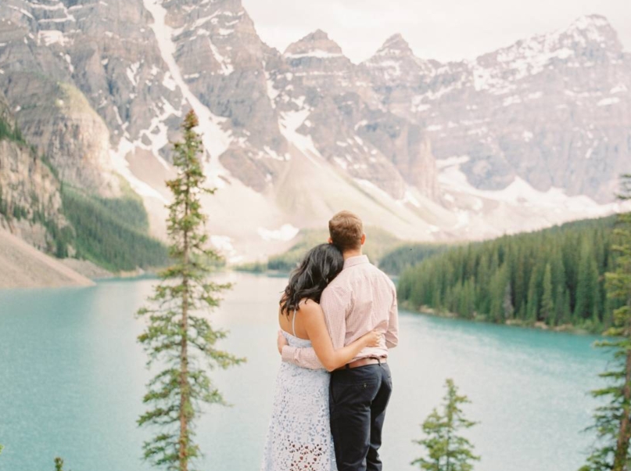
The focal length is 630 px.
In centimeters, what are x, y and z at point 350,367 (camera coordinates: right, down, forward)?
(33, 122, 582)

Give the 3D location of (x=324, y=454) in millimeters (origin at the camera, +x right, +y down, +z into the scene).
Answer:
(90, 2062, 5890)

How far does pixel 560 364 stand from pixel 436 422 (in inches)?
1847

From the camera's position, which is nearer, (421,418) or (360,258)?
(360,258)

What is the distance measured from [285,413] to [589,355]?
69.6m

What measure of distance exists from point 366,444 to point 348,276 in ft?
5.13

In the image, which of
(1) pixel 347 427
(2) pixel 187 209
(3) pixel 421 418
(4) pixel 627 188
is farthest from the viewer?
(3) pixel 421 418

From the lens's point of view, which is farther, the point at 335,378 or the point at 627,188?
the point at 627,188

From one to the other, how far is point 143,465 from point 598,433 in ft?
66.0

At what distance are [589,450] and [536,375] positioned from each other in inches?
895

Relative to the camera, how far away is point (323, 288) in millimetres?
5938

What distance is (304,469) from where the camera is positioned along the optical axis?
5918mm

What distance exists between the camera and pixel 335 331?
583 centimetres

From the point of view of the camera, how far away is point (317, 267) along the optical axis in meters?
5.97

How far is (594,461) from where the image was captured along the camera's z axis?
864 inches

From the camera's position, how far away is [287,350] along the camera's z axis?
5.97 m

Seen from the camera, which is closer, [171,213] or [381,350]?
[381,350]

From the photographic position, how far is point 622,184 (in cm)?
2244

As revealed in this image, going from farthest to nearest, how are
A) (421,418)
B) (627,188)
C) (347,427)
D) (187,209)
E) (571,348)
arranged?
1. (571,348)
2. (421,418)
3. (627,188)
4. (187,209)
5. (347,427)

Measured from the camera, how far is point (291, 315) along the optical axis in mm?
6021

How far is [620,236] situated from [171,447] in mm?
23797

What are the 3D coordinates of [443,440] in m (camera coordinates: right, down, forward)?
(4.18, 6.69, 20.21)
